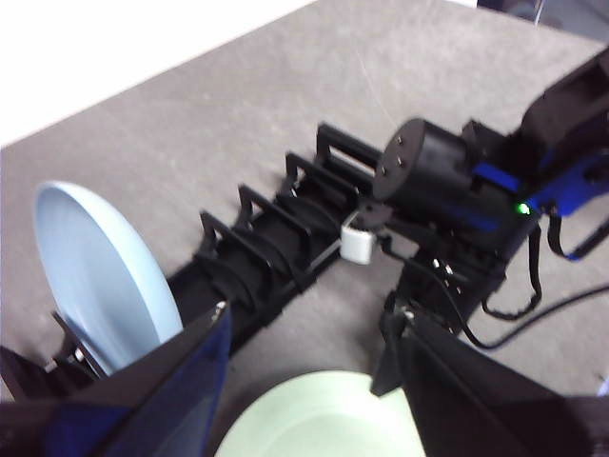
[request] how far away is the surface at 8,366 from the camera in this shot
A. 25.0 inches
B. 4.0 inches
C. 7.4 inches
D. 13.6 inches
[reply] D
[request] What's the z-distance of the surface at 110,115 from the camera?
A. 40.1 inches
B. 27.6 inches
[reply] B
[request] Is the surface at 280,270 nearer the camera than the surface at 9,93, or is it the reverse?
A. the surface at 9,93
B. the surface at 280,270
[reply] B
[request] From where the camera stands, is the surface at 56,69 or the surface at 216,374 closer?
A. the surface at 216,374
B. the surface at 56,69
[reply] A
